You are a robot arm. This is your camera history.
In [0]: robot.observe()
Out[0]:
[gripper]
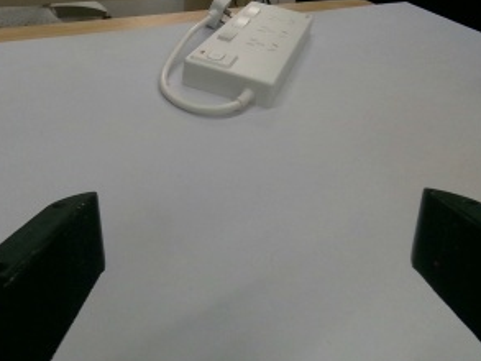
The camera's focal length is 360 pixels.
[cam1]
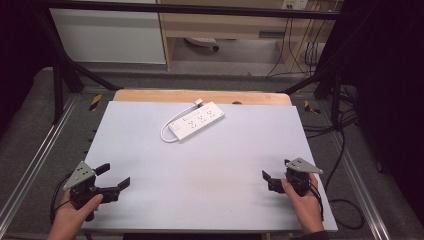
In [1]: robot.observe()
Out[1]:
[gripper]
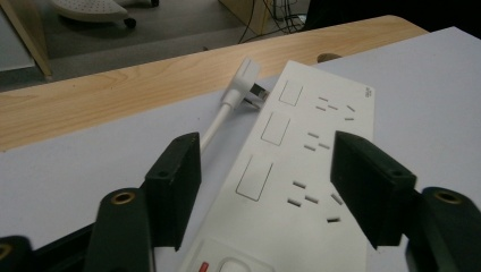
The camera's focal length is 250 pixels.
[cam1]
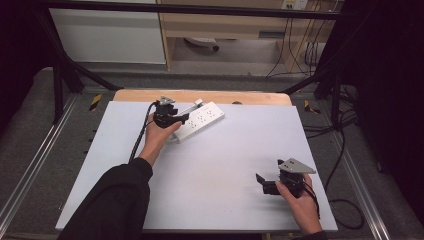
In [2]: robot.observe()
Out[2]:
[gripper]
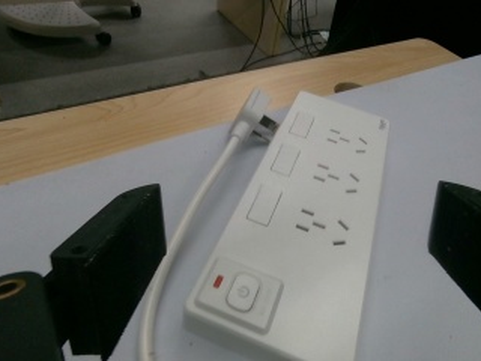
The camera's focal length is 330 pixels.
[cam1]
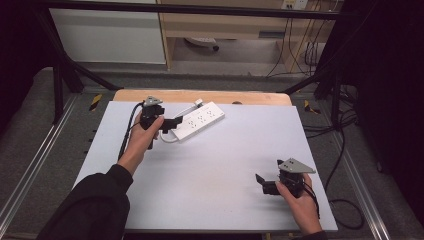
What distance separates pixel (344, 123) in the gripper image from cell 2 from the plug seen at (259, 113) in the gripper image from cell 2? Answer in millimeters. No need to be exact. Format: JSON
{"value_mm": 74}
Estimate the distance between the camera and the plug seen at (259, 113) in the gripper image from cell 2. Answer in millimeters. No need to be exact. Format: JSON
{"value_mm": 253}
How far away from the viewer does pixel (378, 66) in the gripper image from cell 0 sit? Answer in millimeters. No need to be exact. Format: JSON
{"value_mm": 433}
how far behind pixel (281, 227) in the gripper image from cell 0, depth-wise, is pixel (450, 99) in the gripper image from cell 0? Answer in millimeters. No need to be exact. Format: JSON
{"value_mm": 173}
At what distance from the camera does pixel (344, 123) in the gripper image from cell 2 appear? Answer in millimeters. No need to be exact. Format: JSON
{"value_mm": 266}
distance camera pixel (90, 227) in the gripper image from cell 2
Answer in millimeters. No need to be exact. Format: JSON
{"value_mm": 75}
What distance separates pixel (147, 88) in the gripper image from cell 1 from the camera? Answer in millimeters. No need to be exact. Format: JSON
{"value_mm": 258}
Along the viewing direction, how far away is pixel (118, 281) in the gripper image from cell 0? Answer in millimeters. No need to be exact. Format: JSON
{"value_mm": 176}
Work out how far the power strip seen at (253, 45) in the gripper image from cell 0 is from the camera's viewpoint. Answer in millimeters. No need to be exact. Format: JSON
{"value_mm": 364}
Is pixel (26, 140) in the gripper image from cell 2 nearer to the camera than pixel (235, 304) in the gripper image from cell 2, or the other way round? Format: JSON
{"value": "pixel (235, 304) in the gripper image from cell 2"}
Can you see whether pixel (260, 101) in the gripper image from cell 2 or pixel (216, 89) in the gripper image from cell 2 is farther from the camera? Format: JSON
{"value": "pixel (216, 89) in the gripper image from cell 2"}
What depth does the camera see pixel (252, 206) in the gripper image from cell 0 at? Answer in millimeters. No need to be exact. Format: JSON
{"value_mm": 230}
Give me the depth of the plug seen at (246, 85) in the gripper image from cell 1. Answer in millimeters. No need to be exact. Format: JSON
{"value_mm": 197}
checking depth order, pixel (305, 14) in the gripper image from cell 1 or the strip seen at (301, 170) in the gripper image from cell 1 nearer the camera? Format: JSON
{"value": "strip seen at (301, 170) in the gripper image from cell 1"}
